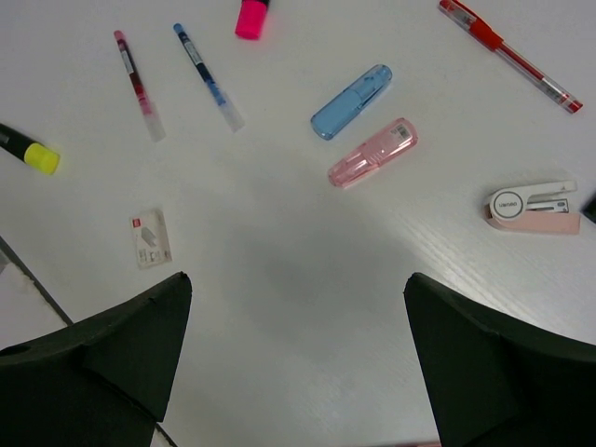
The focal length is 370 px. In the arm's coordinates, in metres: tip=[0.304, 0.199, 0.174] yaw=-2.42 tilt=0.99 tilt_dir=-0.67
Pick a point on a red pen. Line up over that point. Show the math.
Red pen: pixel (555, 90)
Spot straight below the gripper: (355, 273)
Gap right in the picture ≈ 0.171 m
Gap up in the picture ≈ 0.149 m
Picture right, in the arm's axes = (cos(yaw), sin(yaw)) = (cos(-2.42), sin(-2.42)) = (-0.751, -0.661)
Picture up, in the arm's axes = (-sin(yaw), cos(yaw)) = (0.661, -0.751)
Move = gap right × picture right + gap up × picture up = 0.171 × (-0.751, -0.661) + 0.149 × (0.661, -0.751) = (-0.030, -0.225) m
Goal = tip + move = (0.304, 0.199) + (-0.030, -0.225) = (0.274, -0.026) m
Length of the move = √((-0.030)² + (-0.225)²) = 0.227 m
Lined up before moving (within 0.02 m)? 0.227 ≥ 0.02, so no
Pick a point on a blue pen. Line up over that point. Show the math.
Blue pen: pixel (233, 116)
Spot straight below the gripper: (355, 273)
Gap right in the picture ≈ -0.119 m
Gap up in the picture ≈ 0.159 m
Picture right, in the arm's axes = (cos(yaw), sin(yaw)) = (cos(-2.42), sin(-2.42)) = (-0.751, -0.661)
Picture up, in the arm's axes = (-sin(yaw), cos(yaw)) = (0.661, -0.751)
Move = gap right × picture right + gap up × picture up = -0.119 × (-0.751, -0.661) + 0.159 × (0.661, -0.751) = (0.194, -0.041) m
Goal = tip + move = (0.304, 0.199) + (0.194, -0.041) = (0.498, 0.158) m
Length of the move = √(0.194² + (-0.041)²) = 0.198 m
Lined up before moving (within 0.02 m)? 0.198 ≥ 0.02, so no
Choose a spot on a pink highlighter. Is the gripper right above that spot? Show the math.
Pink highlighter: pixel (398, 137)
Spot straight below the gripper: (355, 273)
Gap right in the picture ≈ 0.043 m
Gap up in the picture ≈ 0.118 m
Picture right, in the arm's axes = (cos(yaw), sin(yaw)) = (cos(-2.42), sin(-2.42)) = (-0.751, -0.661)
Picture up, in the arm's axes = (-sin(yaw), cos(yaw)) = (0.661, -0.751)
Move = gap right × picture right + gap up × picture up = 0.043 × (-0.751, -0.661) + 0.118 × (0.661, -0.751) = (0.046, -0.117) m
Goal = tip + move = (0.304, 0.199) + (0.046, -0.117) = (0.350, 0.082) m
Length of the move = √(0.046² + (-0.117)²) = 0.126 m
Lined up (within 0.02 m)? 0.126 ≥ 0.02, so no
